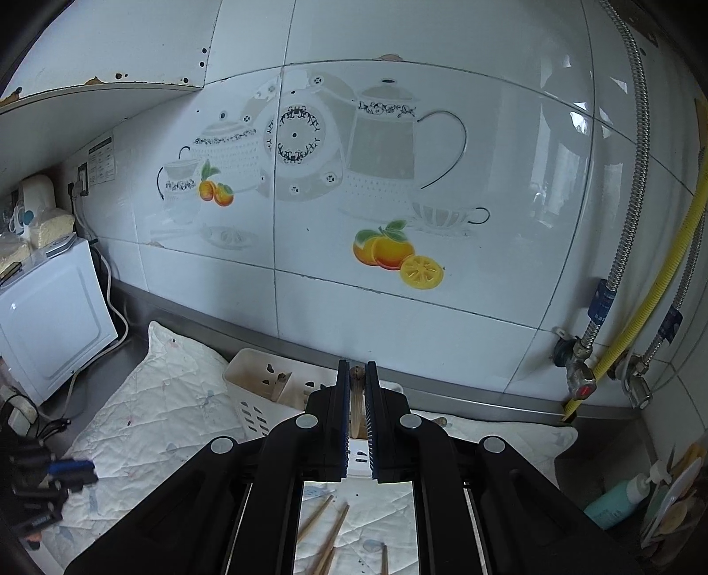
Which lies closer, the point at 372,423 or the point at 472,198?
the point at 372,423

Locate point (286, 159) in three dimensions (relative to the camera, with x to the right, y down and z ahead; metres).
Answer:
(-0.072, -0.153, 0.262)

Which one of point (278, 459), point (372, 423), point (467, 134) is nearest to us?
point (278, 459)

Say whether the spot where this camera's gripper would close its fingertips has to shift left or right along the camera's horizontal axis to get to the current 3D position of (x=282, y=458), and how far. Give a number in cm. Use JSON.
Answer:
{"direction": "left", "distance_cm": 2.0}

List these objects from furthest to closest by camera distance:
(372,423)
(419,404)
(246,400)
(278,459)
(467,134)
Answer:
(419,404) > (246,400) > (467,134) > (372,423) > (278,459)

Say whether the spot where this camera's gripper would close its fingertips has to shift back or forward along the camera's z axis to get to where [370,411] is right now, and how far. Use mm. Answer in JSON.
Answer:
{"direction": "back", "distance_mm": 39}

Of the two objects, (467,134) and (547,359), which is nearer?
(467,134)

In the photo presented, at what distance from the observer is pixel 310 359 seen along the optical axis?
364 mm

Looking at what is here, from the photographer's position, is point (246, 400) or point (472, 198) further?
point (246, 400)

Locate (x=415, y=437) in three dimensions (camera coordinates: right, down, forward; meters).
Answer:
(0.019, 0.041, 0.073)

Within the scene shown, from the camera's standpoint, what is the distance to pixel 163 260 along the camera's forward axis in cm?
39.5

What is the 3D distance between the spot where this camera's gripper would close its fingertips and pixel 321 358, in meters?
0.245

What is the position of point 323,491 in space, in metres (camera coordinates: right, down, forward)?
(-0.038, 0.249, 0.292)

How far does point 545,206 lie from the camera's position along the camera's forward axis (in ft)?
0.682

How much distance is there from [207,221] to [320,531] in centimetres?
43.0

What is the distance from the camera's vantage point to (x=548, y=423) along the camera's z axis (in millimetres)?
292

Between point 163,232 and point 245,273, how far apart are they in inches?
7.42

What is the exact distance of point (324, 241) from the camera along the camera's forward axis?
11.68 inches

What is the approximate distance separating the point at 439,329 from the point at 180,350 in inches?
17.30

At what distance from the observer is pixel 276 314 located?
0.369m

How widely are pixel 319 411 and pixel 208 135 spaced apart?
0.354 m

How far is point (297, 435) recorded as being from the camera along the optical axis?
0.073 m

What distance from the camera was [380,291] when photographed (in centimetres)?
30.7

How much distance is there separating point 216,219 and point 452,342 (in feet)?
1.125

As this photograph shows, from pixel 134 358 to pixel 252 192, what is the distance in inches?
18.48

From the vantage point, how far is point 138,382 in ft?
1.253

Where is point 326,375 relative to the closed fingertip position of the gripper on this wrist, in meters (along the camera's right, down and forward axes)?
(-0.032, 0.051, 0.181)
